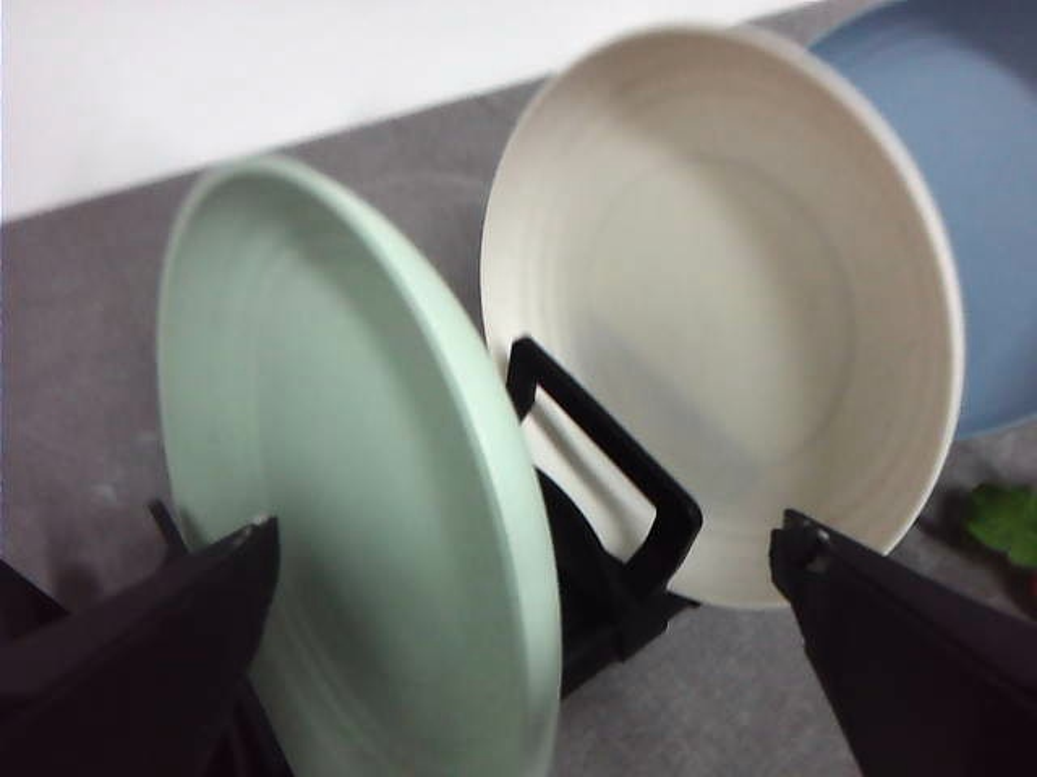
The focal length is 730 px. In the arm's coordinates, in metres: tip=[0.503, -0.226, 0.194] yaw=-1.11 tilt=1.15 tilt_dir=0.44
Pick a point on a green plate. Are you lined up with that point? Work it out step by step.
Green plate: at (349, 484)
Where the gripper would land if lowered vertically: (529, 548)
Gap right in the picture ≈ -0.048 m
Gap up in the picture ≈ 0.053 m
Picture right, in the arm's axes = (cos(yaw), sin(yaw)) = (cos(-1.11), sin(-1.11)) = (0.445, -0.896)
Picture up, in the arm's axes = (-sin(yaw), cos(yaw)) = (0.896, 0.445)
Move = gap right * picture right + gap up * picture up = -0.048 * (0.445, -0.896) + 0.053 * (0.896, 0.445) = (0.026, 0.067) m
Goal = tip + move = (0.503, -0.226) + (0.026, 0.067) = (0.529, -0.159) m
Length of the move = sqrt(0.026^2 + 0.067^2) = 0.072 m
Lined up (within 0.02 m)? 0.072 >= 0.02, so no
